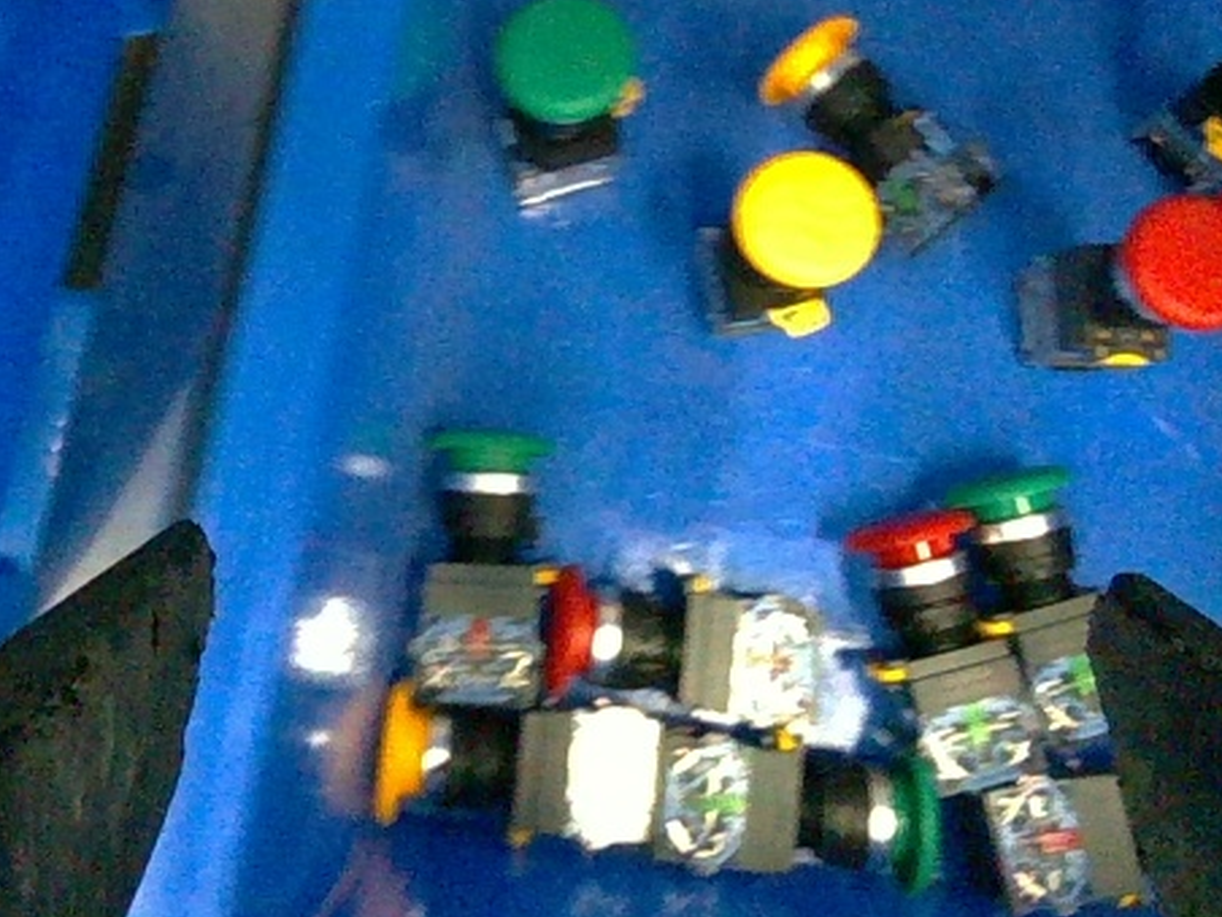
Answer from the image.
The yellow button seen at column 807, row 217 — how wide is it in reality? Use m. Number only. 0.038
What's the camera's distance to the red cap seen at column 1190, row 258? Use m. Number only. 0.283
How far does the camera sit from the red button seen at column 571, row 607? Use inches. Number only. 11.5
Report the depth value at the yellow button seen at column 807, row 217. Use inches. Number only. 11.1
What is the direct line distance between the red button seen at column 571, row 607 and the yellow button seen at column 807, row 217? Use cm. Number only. 12.1
